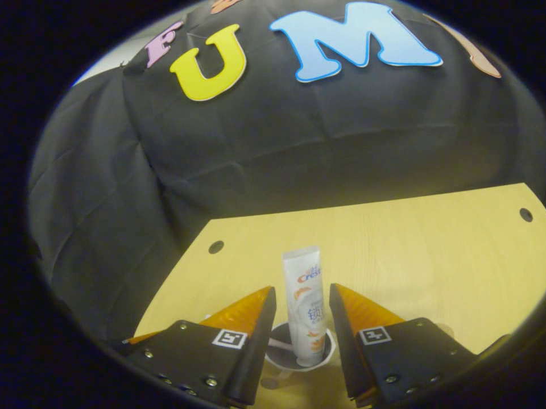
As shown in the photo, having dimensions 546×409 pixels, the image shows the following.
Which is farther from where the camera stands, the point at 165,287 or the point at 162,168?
the point at 162,168

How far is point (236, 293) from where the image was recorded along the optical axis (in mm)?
321

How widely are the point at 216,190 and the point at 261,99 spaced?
1.263 feet

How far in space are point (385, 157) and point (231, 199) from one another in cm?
52.3

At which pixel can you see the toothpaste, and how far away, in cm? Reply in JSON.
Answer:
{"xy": [307, 307], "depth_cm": 11.6}

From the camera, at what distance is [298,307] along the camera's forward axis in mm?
117

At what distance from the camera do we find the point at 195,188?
2.188 feet

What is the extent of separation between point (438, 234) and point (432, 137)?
0.265 metres

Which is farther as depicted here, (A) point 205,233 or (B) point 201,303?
(A) point 205,233

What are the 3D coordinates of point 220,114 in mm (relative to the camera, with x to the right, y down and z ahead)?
(-170, -311, 485)

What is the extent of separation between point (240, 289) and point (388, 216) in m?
0.354

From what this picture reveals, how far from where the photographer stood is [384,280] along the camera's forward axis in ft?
0.721

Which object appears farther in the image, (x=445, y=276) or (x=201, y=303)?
(x=201, y=303)

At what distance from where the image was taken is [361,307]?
0.300 ft

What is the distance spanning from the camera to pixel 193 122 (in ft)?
1.724

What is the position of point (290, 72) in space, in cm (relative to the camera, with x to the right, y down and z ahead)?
(2.8, -37.6, 34.5)

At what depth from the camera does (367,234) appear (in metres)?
0.320

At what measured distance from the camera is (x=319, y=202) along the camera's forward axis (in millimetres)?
532
